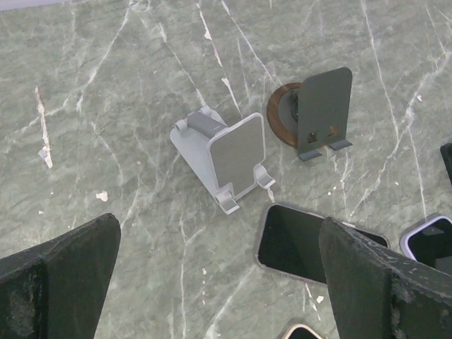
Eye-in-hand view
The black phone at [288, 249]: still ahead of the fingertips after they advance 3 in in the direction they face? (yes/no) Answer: yes
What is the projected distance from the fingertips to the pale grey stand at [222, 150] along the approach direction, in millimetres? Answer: Estimated 142 mm.
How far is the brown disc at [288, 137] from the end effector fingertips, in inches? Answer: Something like 11.5 in.
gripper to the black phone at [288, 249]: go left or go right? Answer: Right, judging by the image.
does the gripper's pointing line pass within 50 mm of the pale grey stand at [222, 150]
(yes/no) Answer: no
